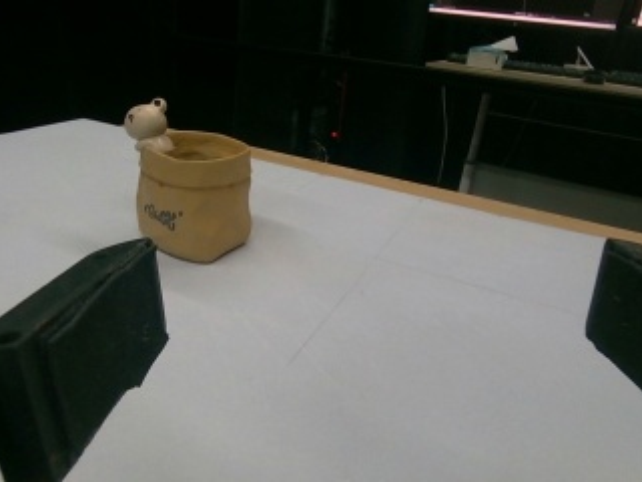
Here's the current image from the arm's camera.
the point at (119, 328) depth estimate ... 0.07 m
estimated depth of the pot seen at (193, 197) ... 0.29 m
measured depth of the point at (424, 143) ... 1.75 m
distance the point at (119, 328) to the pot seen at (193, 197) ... 0.23 m
